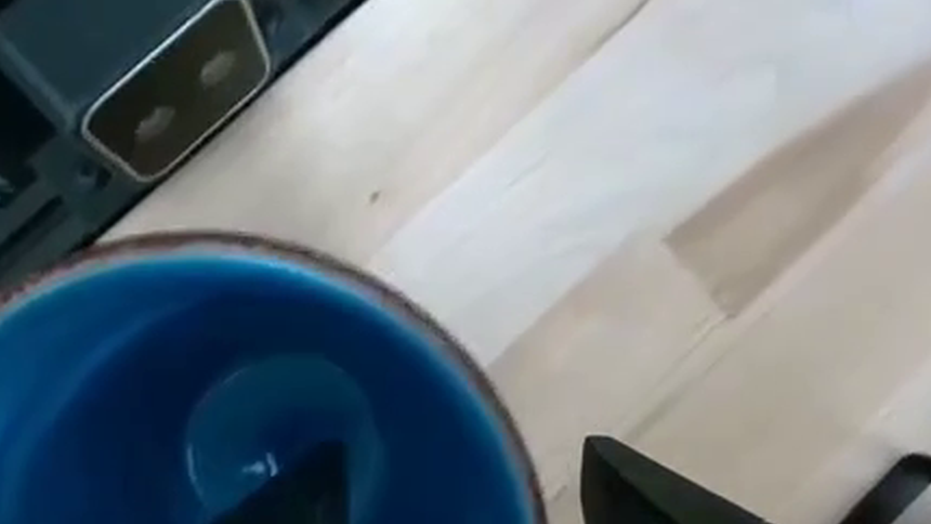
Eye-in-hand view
sideways + vertical offset from gripper axis to the blue mug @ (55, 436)
(Unit: inches) Use a full sentence.
To aim the arm at the blue mug, jog it 2.7 inches to the left and 0.0 inches up.

Distance the end effector must still advance to draw even with the blue mug, in inches? Use a full sentence.
Projected onto the approach axis, the distance from the fingertips to the blue mug comes to 0.4 inches.

